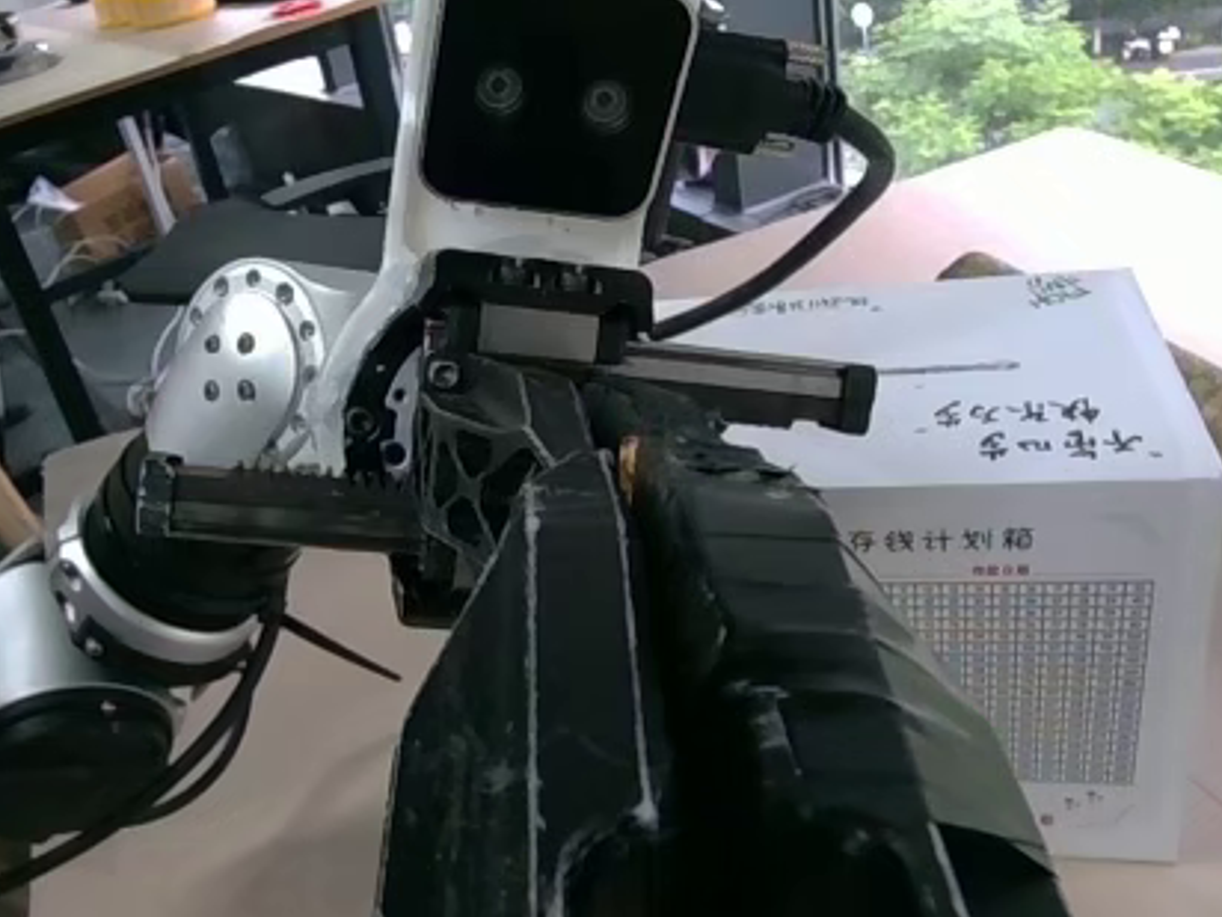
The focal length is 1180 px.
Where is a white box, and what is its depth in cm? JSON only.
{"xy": [1033, 491], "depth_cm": 28.8}
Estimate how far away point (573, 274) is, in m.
0.182
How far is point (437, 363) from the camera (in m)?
0.174
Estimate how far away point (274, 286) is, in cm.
30.1
